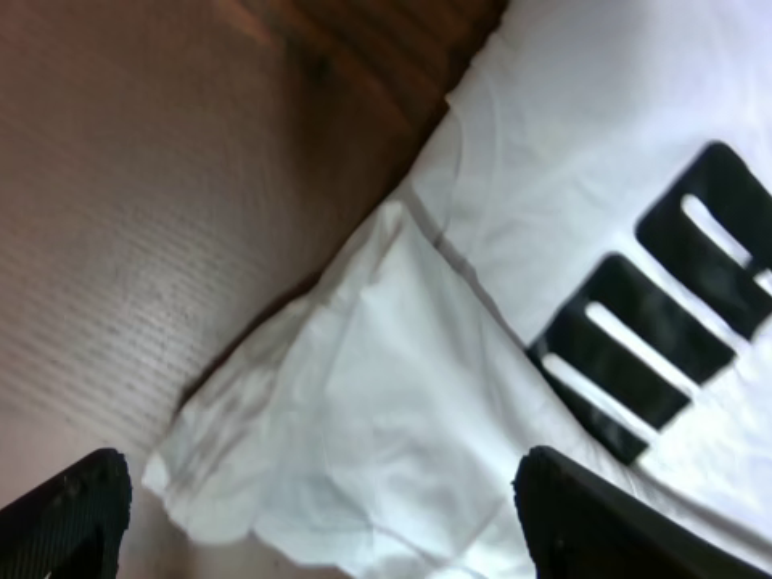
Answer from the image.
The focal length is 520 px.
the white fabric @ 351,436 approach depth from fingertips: 10.8 centimeters
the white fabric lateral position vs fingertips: Right 1.2 centimeters
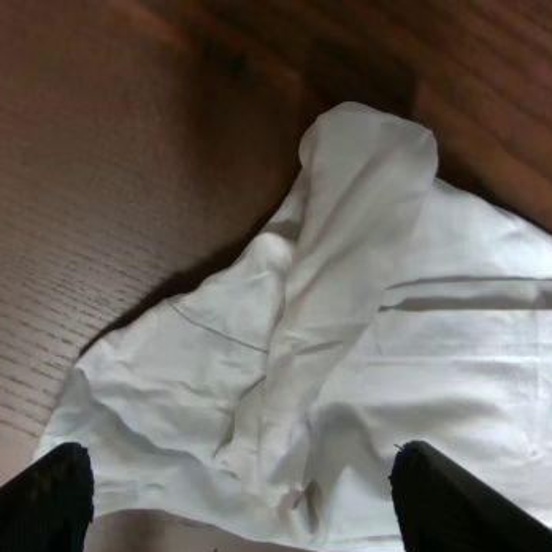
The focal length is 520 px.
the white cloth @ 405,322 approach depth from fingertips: 11.4 centimeters
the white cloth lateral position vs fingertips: Right 6.7 centimeters
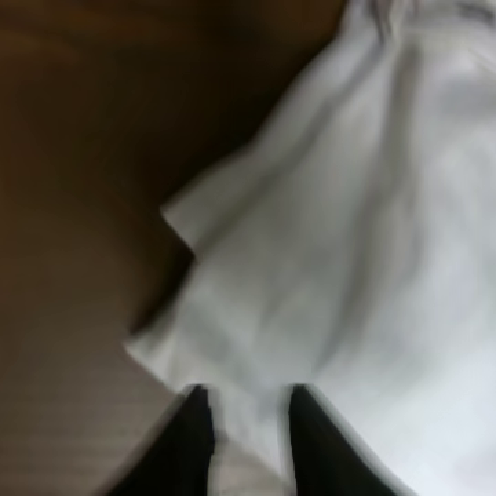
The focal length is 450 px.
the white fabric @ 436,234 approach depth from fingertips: 10.4 centimeters
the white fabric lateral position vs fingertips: Right 8.0 centimeters
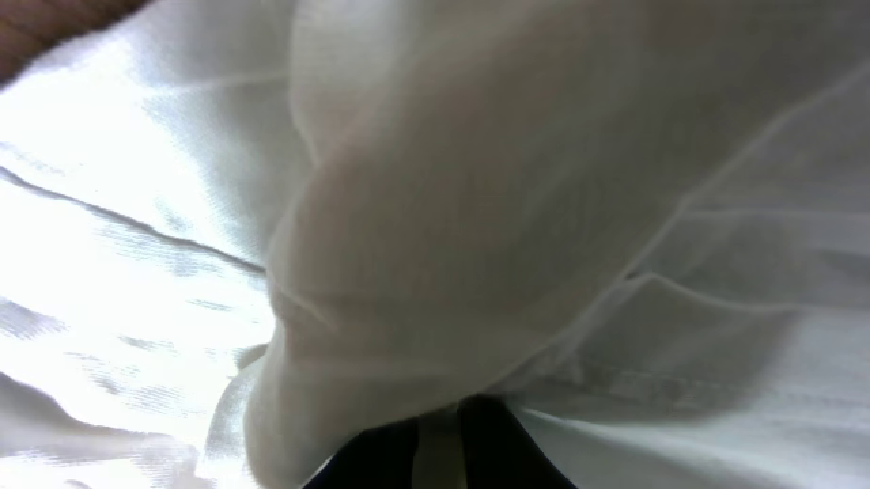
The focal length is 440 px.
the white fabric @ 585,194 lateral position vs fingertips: Right 2.6 centimeters
